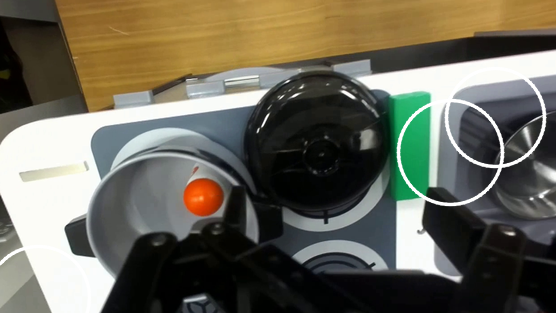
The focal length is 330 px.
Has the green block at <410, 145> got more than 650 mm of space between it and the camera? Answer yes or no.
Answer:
no
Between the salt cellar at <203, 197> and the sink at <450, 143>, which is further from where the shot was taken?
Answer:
sink
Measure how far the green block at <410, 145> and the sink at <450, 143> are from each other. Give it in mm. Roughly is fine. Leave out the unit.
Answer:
43
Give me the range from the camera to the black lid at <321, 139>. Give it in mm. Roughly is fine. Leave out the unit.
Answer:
265
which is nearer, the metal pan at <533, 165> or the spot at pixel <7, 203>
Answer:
spot at pixel <7, 203>
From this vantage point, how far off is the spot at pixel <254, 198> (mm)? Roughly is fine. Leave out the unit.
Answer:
253
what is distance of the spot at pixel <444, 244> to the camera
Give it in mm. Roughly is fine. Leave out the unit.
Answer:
142
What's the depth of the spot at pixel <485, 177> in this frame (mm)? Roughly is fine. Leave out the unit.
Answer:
372
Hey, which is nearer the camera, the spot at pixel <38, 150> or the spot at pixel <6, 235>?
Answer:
spot at pixel <38, 150>
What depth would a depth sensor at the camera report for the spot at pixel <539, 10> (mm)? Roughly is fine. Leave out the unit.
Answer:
742
